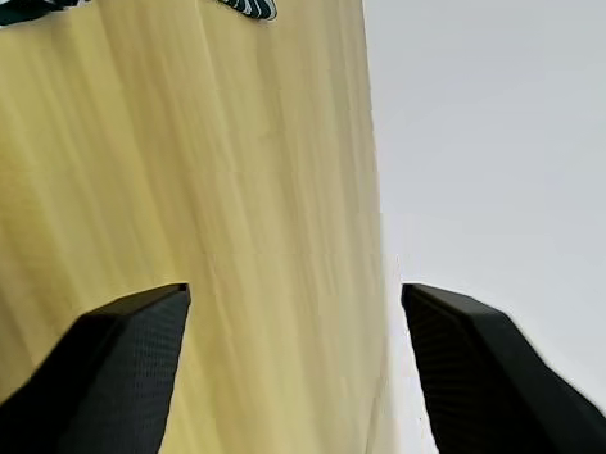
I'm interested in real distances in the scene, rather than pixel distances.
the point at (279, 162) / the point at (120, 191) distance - 6.8 in.
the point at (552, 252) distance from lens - 24.3 in.
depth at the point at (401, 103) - 25.6 in.
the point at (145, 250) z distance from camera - 6.8 in.
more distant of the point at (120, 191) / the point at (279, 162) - The point at (279, 162).
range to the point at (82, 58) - 6.0 in.
